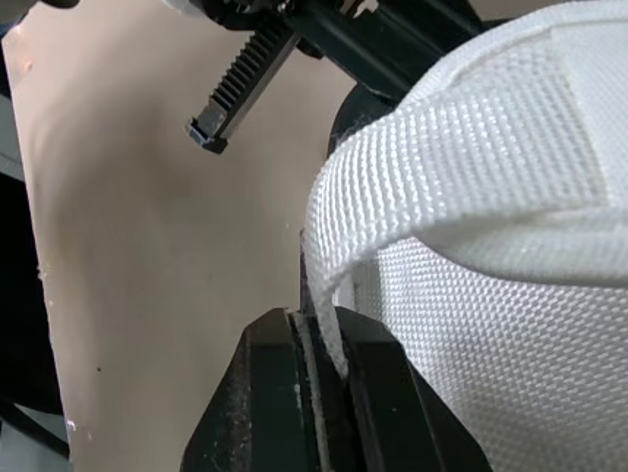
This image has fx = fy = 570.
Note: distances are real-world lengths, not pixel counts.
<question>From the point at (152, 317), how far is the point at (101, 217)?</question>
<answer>7 cm.</answer>
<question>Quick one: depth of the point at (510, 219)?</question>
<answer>6 cm.</answer>
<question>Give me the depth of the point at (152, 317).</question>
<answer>24 cm.</answer>
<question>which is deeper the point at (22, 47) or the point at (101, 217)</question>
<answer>The point at (22, 47).</answer>
